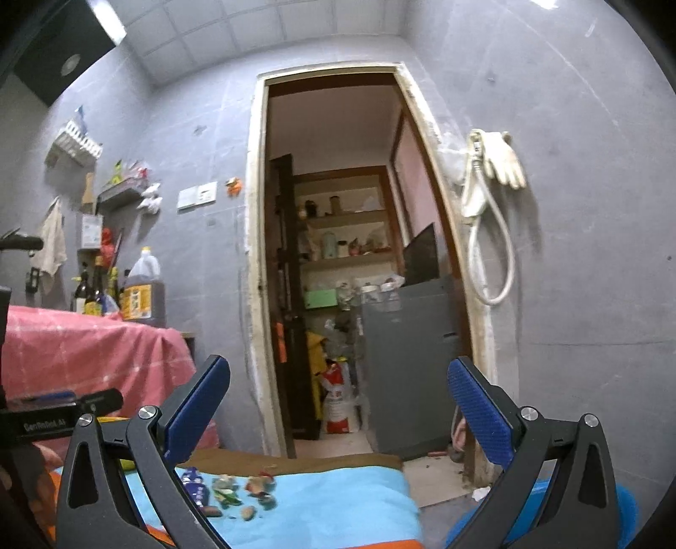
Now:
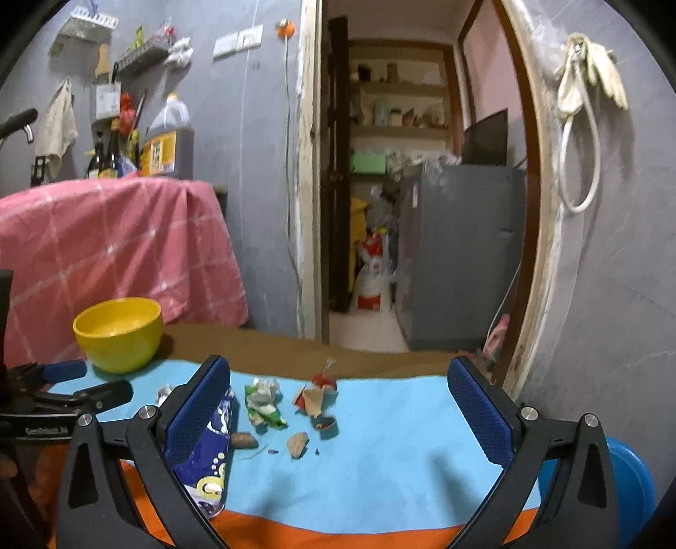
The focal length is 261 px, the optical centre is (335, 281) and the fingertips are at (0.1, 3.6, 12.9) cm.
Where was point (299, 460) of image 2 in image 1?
[249, 521]
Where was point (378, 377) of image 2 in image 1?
[303, 472]
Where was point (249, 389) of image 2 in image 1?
[214, 479]
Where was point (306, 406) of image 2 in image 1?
[253, 489]
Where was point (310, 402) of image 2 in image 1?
[254, 486]
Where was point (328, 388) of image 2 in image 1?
[266, 478]
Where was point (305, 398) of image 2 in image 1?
[251, 484]
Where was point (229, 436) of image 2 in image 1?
[202, 506]
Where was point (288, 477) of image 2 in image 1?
[242, 531]
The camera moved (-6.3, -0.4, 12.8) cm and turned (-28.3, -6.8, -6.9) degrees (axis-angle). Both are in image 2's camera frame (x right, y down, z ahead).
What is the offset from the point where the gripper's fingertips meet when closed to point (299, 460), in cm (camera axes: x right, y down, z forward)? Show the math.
In image 1: (249, 521)
Lens distortion: too large to triangulate
Estimated depth ≈ 16.5 cm
Right of the camera ≈ -2.8 cm
Down from the camera ≈ 13.8 cm
From the fingertips = (right, down, depth) - fingertips = (-2.8, 13.8, 16.5) - (0.1, 3.6, 12.9) = (-2.9, 10.2, 3.6) cm
Would closing now pinch that exact spot? no
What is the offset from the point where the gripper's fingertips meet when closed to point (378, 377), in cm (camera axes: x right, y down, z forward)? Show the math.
In image 1: (303, 472)
Lens distortion: too large to triangulate
Estimated depth ≈ 23.4 cm
Right of the camera ≈ 4.1 cm
Down from the camera ≈ 9.1 cm
From the fingertips = (right, down, depth) - fingertips = (4.1, 9.1, 23.4) - (0.1, 3.6, 12.9) = (4.0, 5.5, 10.5) cm
Would closing now pinch that exact spot? no
